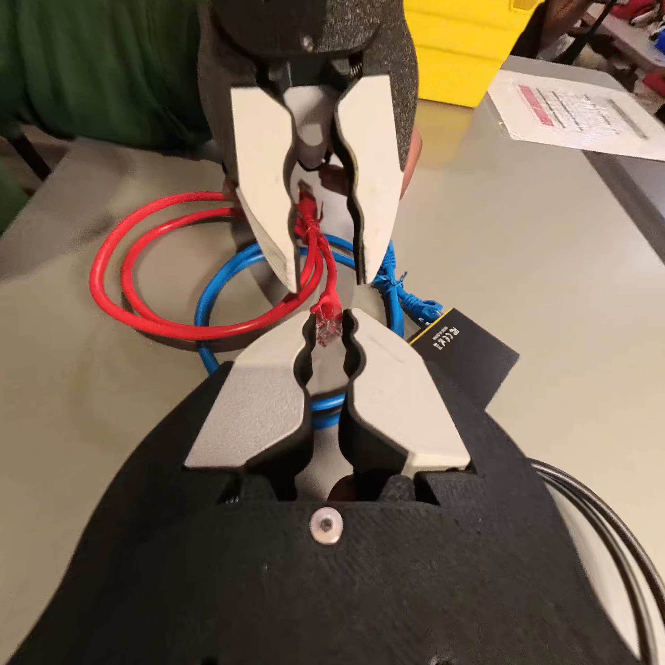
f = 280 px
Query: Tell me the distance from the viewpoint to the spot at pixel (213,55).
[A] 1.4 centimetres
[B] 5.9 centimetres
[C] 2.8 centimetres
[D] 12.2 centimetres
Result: D
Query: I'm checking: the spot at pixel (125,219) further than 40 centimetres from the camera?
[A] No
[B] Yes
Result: A
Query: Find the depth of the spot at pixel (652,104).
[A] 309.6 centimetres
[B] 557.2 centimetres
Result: A
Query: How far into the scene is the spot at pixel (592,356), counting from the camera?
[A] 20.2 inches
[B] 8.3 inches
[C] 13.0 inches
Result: B
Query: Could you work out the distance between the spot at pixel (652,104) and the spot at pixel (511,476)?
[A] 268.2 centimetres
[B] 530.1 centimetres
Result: B
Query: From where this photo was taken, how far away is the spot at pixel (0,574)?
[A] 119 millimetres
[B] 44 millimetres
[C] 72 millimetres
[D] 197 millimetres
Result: A
